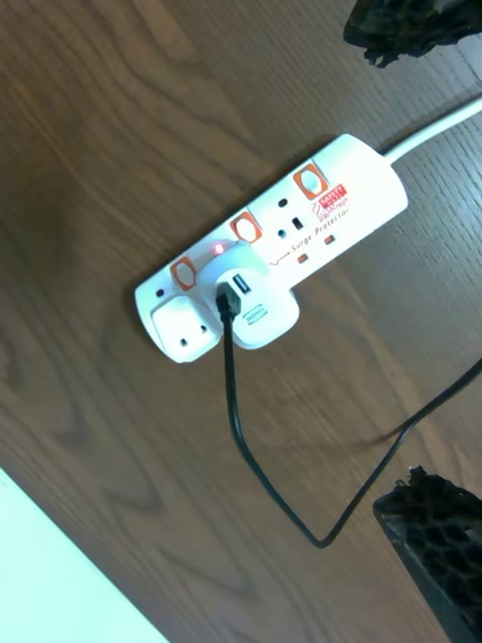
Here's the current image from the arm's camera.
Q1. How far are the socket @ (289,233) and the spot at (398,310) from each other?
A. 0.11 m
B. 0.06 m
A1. A. 0.11 m

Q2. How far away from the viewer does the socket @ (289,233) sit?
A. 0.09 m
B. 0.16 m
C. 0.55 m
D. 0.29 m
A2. D. 0.29 m

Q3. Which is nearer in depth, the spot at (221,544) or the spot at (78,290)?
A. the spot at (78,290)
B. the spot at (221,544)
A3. A. the spot at (78,290)

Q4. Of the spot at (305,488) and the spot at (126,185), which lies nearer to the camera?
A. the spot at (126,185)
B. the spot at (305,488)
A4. A. the spot at (126,185)

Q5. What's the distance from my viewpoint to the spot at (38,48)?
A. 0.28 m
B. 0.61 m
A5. A. 0.28 m

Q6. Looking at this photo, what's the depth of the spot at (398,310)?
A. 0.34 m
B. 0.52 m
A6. A. 0.34 m

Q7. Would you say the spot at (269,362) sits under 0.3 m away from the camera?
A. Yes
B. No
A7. B. No

